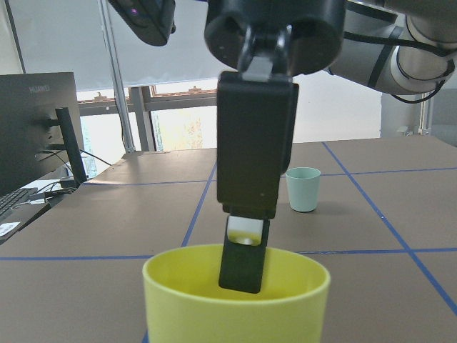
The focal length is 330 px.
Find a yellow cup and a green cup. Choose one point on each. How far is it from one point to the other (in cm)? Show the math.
Yellow cup: pixel (189, 310), depth ≈ 12.7 cm
Green cup: pixel (302, 179), depth ≈ 71.0 cm
Offset across the image ≈ 17.8 cm
Depth offset = 71.0 - 12.7 = 58.3 cm
Distance = √(offset across the image² + depth offset²) = √(17.8² + 58.3²) = 61.0 cm
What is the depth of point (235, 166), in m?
0.14
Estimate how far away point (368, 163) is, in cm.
101.9
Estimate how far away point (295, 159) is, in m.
1.12
